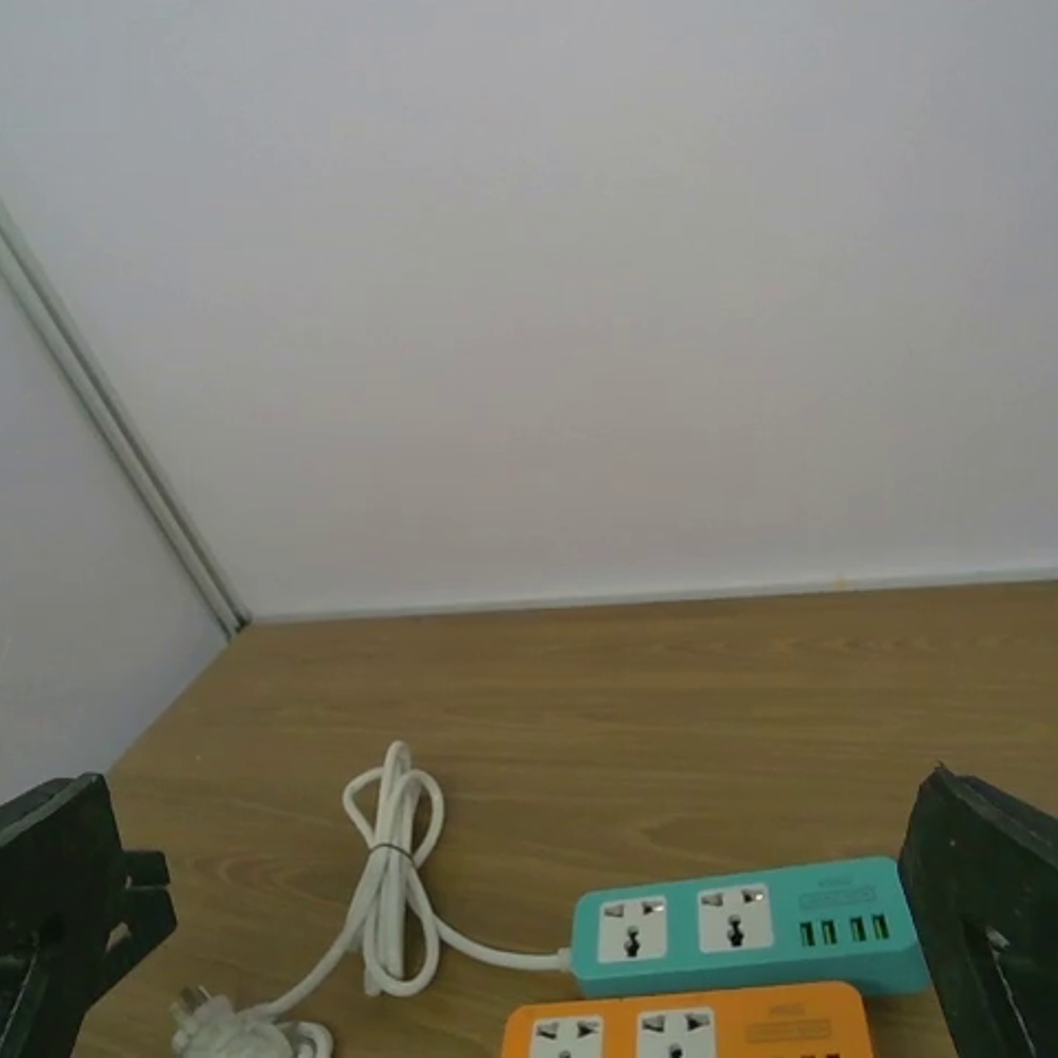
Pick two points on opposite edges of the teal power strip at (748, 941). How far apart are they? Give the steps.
True size ≈ 4.9 cm
Opposite edges: (748, 874), (749, 985)
Apparent size = √((749 − 748)² + (985 − 874)²) = 111 px
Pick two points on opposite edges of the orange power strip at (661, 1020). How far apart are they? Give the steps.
True size ≈ 15.5 cm
Opposite edges: (510, 1020), (865, 1020)
Apparent size = 865 − 510 = 355 px
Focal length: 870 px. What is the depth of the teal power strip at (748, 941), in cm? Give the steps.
Distance from the camera = focal length × true size / apparent size = 870 × 4.9 / 111 = 38.4 cm
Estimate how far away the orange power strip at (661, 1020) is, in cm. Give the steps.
Distance from the camera = focal length × true size / apparent size = 870 × 15.5 / 355 = 38.0 cm
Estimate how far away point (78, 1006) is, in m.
0.09
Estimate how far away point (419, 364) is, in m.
0.69
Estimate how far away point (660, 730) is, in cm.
57.1
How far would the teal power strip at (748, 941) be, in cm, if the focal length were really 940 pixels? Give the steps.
Distance from the camera = focal length × true size / apparent size = 940 × 4.9 / 111 = 41.5 cm
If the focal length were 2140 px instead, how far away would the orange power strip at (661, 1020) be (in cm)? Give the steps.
Distance from the camera = focal length × true size / apparent size = 2140 × 15.5 / 355 = 93.4 cm
